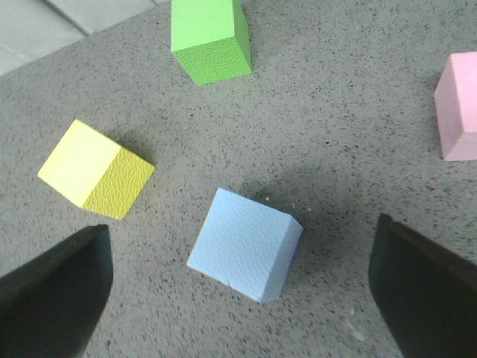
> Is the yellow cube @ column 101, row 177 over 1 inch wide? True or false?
true
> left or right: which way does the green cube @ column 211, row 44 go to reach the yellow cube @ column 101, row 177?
left
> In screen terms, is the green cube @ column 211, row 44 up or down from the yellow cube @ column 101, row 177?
up
